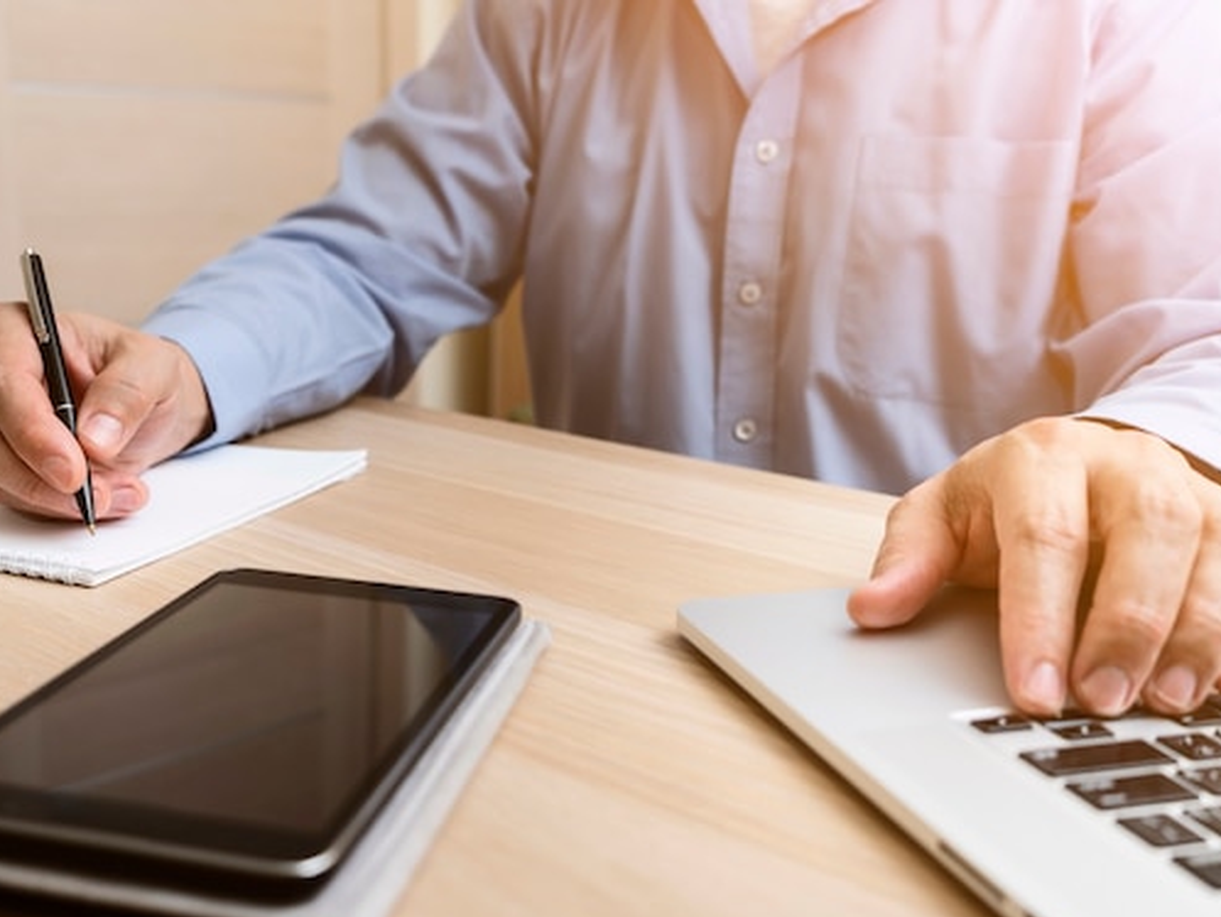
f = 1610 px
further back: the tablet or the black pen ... black pen
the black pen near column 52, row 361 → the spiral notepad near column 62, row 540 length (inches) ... 3
